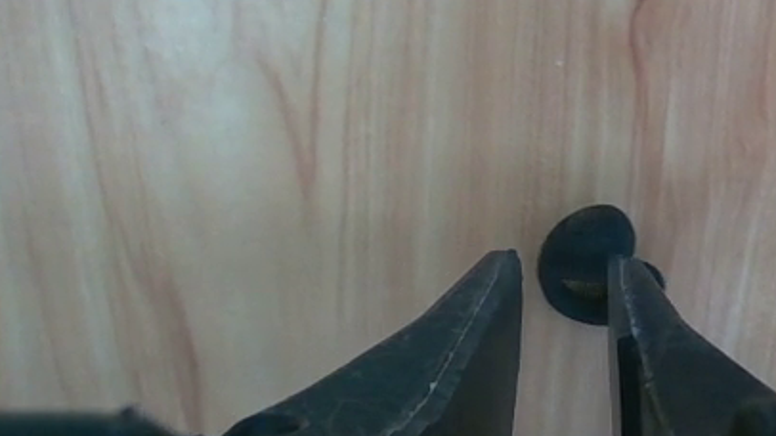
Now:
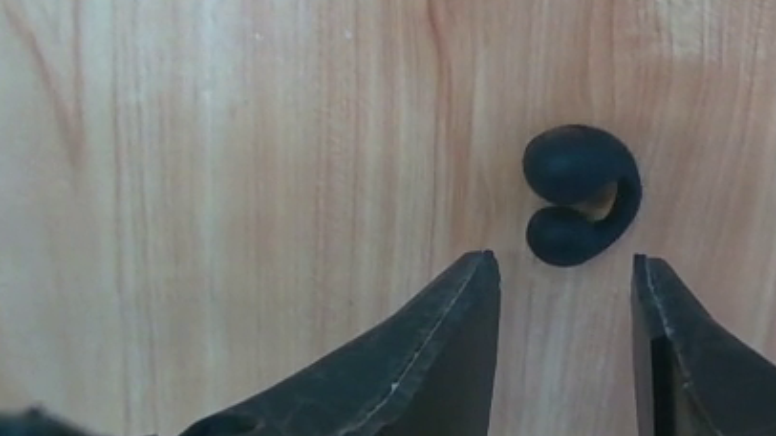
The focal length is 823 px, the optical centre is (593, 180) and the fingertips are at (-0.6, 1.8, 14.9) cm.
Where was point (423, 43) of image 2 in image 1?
[624, 68]
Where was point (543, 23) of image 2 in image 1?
[728, 47]
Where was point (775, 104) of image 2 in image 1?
out of view
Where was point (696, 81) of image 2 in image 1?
out of view
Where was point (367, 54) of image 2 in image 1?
[575, 80]
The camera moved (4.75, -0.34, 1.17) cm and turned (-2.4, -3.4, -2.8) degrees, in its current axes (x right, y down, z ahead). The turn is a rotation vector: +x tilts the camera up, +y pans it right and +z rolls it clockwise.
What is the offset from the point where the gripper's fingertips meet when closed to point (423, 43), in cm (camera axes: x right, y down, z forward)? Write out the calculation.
Match in image 1: (624, 68)
Lens distortion: small
Corrected for the turn = (624, 68) rotated by (2.4, 3.4, 2.8) degrees = (680, 35)
Disparity in x = 680 - 423 = 257 px
Pixels from centre = 680 - 593 = 87 px
Depth = (focal length * move right - pixels from centre * move ahead) / disparity = (823 * 4.75 - 87 * 1.17) / 257 = (3909.25 - 101.79) / 257 = 3807.46 / 257 = 14.8 cm
Right of the camera = (x - centre x) * depth / focal length = (423 - 593) * 14.8 / 823 = -3.1 cm
Down from the camera = (y - centre y) * depth / focal length = (43 - 180) * 14.8 / 823 = -2.5 cm
Offset = (right, down, depth) - fingertips = (-3.1, -2.5, 14.8) - (-0.6, 1.8, 14.9) = (-2.5, -4.3, -0.1) cm
Between the fingers? no
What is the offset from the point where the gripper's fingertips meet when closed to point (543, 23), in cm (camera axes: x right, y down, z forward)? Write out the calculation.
Match in image 1: (728, 47)
Lens distortion: small
Corrected for the turn = (728, 47) rotated by (2.4, 3.4, 2.8) degrees = (787, 18)
Disparity in x = 787 - 543 = 244 px
Pixels from centre = 787 - 593 = 194 px
Depth = (focal length * move right - pixels from centre * move ahead) / disparity = (823 * 4.75 - 194 * 1.17) / 244 = (3909.25 - 226.98) / 244 = 3682.27 / 244 = 15.1 cm
Right of the camera = (x - centre x) * depth / focal length = (543 - 593) * 15.1 / 823 = -0.9 cm
Down from the camera = (y - centre y) * depth / focal length = (23 - 180) * 15.1 / 823 = -2.9 cm
Offset = (right, down, depth) - fingertips = (-0.9, -2.9, 15.1) - (-0.6, 1.8, 14.9) = (-0.3, -4.7, 0.2) cm
Between the fingers? no
